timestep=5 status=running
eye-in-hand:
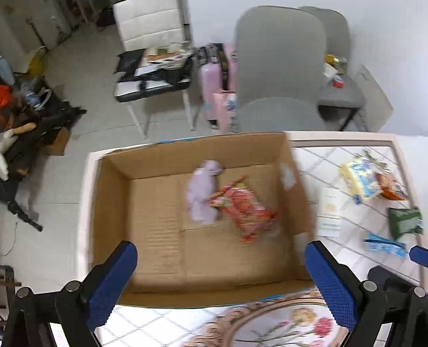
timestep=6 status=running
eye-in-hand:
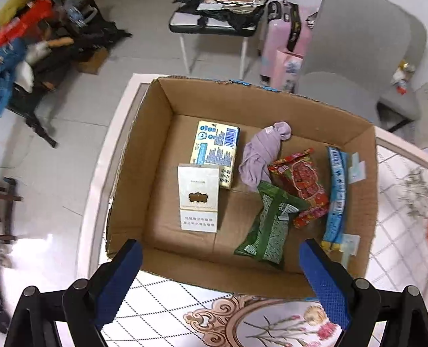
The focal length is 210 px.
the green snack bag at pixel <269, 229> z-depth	26.2 centimeters
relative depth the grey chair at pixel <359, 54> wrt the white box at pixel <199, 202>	25.2 centimeters
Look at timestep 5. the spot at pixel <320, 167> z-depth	42.6 centimeters
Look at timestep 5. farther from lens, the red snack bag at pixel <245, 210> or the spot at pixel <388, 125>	the spot at pixel <388, 125>
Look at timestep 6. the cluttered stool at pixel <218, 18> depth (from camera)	78.1 centimeters
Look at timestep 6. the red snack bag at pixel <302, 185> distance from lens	29.1 centimeters
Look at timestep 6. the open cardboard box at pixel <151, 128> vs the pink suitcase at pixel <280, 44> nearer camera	the open cardboard box
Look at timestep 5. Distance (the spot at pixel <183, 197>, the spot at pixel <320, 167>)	31.1 centimeters
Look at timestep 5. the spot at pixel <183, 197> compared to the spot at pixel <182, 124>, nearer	the spot at pixel <183, 197>
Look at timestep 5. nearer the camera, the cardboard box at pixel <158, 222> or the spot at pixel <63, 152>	the cardboard box at pixel <158, 222>
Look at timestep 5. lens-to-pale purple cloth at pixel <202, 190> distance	37.5 centimeters
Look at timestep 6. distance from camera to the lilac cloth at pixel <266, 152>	30.1 centimeters
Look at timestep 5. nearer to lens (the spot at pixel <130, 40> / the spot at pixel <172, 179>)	the spot at pixel <172, 179>
